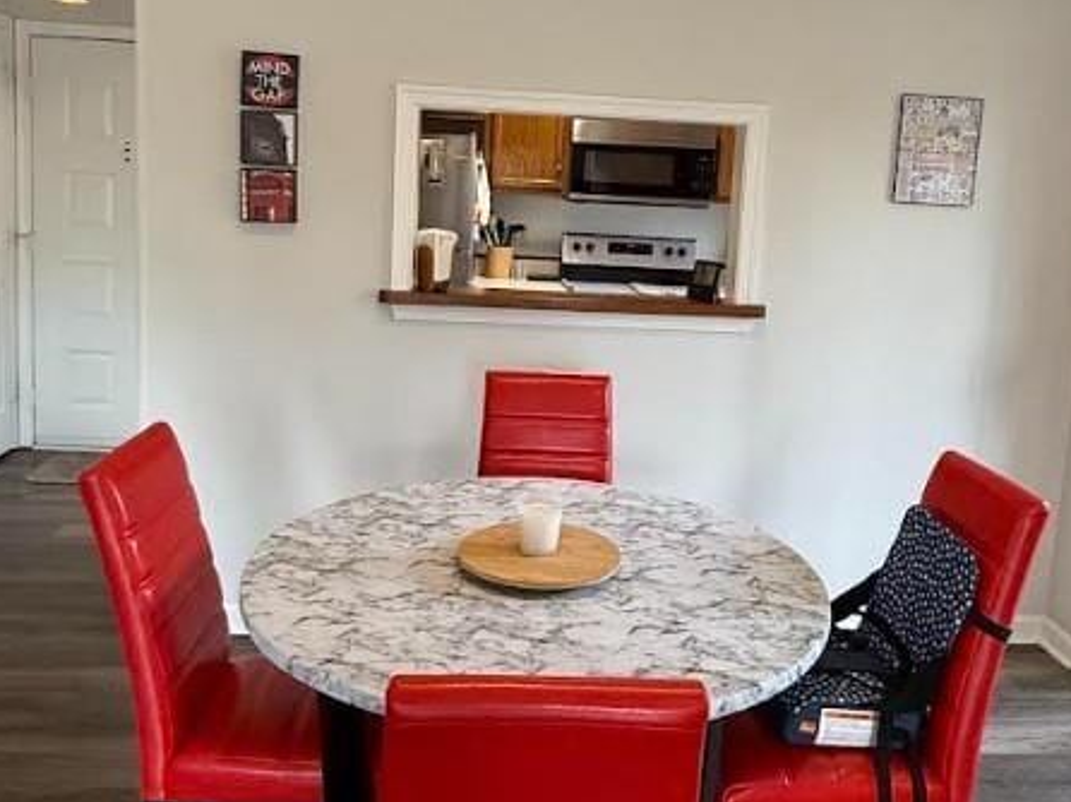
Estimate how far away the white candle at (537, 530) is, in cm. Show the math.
Edge pixels: (540, 503), (540, 557)
Physical size ≈ 10.0 cm
Apparent size = 557 - 503 = 54 px
Focal length ≈ 1000 px
Distance = focal length * physical size / apparent size = 1000 * 10.0 / 54 = 185.2 cm
